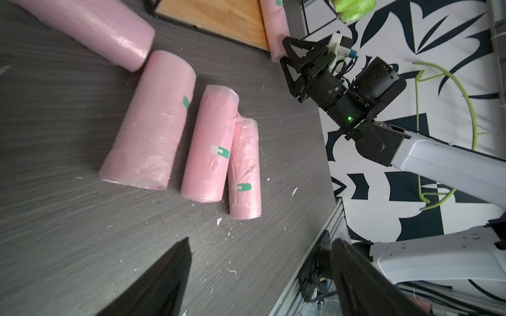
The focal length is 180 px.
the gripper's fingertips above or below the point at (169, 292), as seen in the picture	above
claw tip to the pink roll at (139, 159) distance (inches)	4.9
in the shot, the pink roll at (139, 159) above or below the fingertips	above
